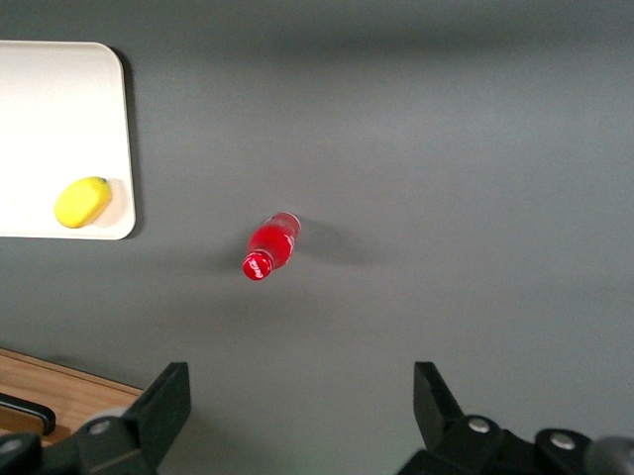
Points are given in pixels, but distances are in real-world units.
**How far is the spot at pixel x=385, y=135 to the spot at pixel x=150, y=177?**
approx. 33.4 cm

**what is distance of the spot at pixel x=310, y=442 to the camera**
approx. 62.5 cm

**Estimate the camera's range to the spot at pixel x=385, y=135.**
approx. 51.5 cm

